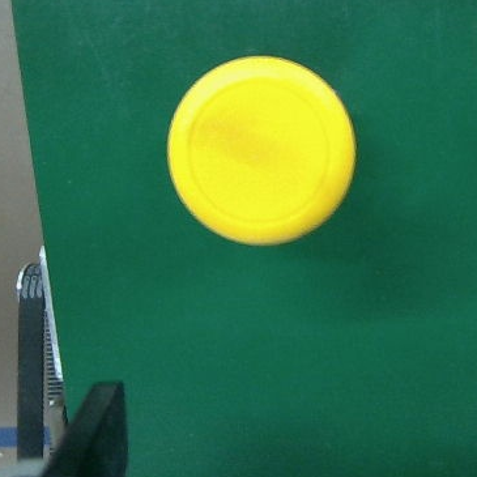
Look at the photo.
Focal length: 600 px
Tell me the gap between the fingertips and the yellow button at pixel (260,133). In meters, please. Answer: 0.070 m
